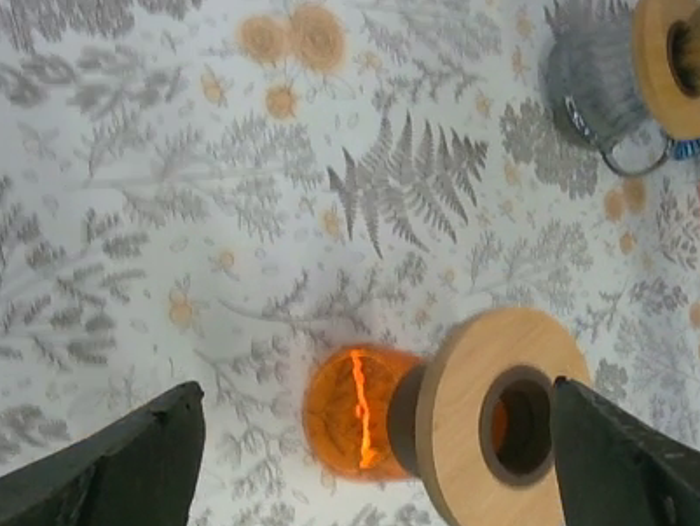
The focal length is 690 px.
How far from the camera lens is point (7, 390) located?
1.089ft

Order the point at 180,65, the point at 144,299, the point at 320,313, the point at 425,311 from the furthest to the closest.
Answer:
the point at 425,311 → the point at 320,313 → the point at 180,65 → the point at 144,299

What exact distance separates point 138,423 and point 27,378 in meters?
0.254

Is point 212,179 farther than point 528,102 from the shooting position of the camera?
No

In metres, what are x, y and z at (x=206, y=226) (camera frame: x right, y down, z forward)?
(-0.082, -0.020, 0.400)

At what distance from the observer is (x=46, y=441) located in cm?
33.8

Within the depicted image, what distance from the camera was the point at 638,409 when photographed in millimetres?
629

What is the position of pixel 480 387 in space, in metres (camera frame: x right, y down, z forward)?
(0.062, 0.059, 0.318)

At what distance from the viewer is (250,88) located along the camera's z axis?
427 mm

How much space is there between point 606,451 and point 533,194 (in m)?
0.483

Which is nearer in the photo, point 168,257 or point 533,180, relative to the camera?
point 168,257

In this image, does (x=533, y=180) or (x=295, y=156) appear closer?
(x=295, y=156)

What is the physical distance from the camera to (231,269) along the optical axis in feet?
1.332

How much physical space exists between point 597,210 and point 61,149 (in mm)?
456

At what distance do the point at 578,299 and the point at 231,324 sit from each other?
32.9 cm

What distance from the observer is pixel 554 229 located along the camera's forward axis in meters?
0.580

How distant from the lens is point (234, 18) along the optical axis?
0.426 meters

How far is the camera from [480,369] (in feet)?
1.047

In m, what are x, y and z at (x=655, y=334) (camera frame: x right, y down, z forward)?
(0.302, 0.071, 0.657)

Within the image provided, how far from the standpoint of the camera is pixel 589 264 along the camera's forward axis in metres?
0.604

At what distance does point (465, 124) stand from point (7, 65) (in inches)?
12.39

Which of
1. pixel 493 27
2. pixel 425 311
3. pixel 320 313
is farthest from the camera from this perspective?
pixel 493 27

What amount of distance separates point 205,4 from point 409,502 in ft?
1.128
